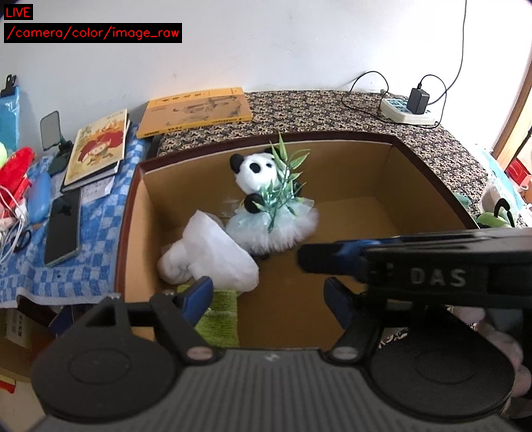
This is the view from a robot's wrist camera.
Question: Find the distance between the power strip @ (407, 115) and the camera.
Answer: Approximately 53.1 cm.

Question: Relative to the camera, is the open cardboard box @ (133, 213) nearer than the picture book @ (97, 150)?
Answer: Yes.

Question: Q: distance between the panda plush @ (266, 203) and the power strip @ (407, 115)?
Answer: Approximately 52.4 cm.

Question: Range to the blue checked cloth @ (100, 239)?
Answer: Approximately 30.3 cm.

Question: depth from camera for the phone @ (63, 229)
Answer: Approximately 30.0 cm.

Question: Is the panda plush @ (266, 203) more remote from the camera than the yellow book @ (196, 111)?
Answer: No.

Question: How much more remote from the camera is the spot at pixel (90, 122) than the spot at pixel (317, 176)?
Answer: Approximately 20.6 cm.

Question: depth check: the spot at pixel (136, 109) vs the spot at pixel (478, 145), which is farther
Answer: The spot at pixel (478, 145).

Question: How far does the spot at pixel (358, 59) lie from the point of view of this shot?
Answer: Approximately 59.1 cm.

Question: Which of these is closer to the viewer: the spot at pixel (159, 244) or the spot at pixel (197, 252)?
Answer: The spot at pixel (197, 252).

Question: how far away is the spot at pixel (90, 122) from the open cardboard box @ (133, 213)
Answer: Approximately 57.5 cm.

